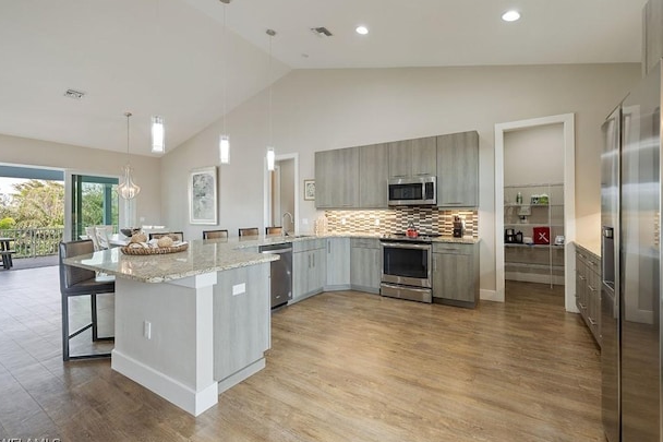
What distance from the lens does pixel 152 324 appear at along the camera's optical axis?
218cm

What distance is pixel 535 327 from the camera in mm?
3300

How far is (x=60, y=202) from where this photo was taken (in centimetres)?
912

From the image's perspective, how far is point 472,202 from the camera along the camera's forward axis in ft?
13.7

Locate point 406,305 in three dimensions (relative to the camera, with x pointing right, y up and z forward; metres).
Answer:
(1.02, -1.15, 4.19)

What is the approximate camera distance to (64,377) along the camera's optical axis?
7.71ft

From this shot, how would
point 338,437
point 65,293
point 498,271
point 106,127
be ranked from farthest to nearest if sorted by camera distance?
1. point 106,127
2. point 498,271
3. point 65,293
4. point 338,437

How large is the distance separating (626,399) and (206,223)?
301 inches

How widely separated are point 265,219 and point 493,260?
4.40m

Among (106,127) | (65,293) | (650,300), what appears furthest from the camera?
(106,127)

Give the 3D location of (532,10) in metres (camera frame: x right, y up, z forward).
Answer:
(1.87, 1.96, 2.87)

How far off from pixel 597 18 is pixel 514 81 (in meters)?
1.35

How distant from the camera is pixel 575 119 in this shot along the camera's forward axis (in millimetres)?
3858

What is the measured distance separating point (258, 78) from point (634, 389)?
6.71 m

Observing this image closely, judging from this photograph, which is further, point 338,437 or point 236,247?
point 236,247

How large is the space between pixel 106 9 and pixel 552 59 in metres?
5.69

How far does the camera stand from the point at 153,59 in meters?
5.10

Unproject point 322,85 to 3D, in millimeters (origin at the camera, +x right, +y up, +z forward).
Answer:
(-174, 2521, 5769)

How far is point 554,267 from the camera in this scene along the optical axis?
548 cm

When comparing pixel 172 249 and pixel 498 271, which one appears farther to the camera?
pixel 498 271

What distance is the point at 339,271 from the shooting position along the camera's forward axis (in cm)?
497

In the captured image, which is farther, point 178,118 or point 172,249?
point 178,118

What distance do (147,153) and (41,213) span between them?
3725 mm
